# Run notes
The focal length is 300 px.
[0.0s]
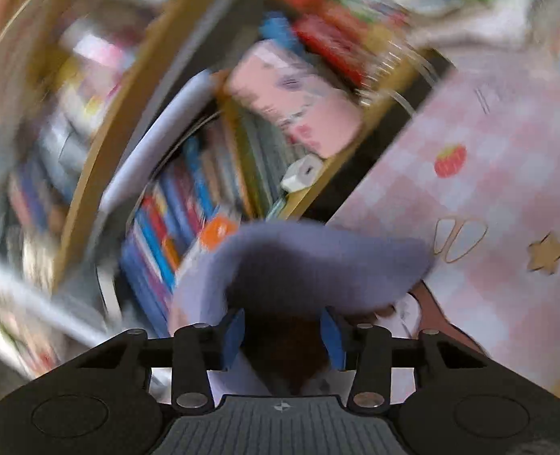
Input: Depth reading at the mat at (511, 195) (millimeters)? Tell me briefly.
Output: Close to 139 mm.
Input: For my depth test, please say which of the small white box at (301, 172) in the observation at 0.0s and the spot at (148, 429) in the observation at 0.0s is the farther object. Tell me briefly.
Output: The small white box at (301, 172) in the observation at 0.0s is further.
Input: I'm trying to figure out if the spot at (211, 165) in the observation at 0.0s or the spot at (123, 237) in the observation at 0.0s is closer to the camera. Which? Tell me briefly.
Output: The spot at (211, 165) in the observation at 0.0s is nearer.
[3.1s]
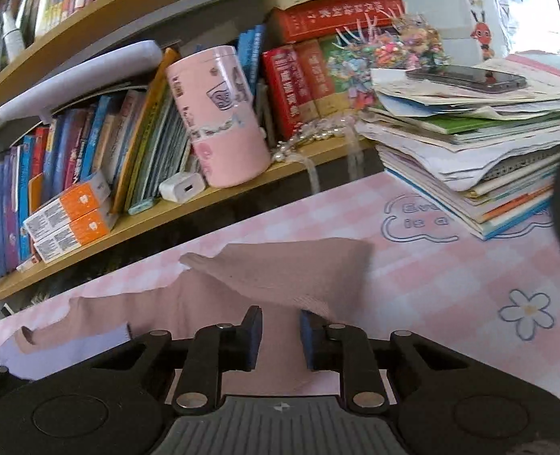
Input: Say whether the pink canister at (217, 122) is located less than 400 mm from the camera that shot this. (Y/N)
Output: Y
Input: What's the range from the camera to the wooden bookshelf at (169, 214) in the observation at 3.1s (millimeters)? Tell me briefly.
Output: Close to 360 mm.
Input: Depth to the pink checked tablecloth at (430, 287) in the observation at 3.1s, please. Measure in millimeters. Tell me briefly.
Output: The pink checked tablecloth at (430, 287) in the observation at 3.1s sits about 184 mm away.
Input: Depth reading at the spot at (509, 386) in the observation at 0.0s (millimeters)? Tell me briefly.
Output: The spot at (509, 386) in the observation at 0.0s sits about 47 mm away.
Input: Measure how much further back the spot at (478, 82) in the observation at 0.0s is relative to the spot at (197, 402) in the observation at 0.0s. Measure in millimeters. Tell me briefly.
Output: Something like 153 mm.
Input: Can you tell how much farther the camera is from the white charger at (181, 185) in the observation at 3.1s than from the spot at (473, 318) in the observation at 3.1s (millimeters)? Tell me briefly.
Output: The gap is 201 mm.
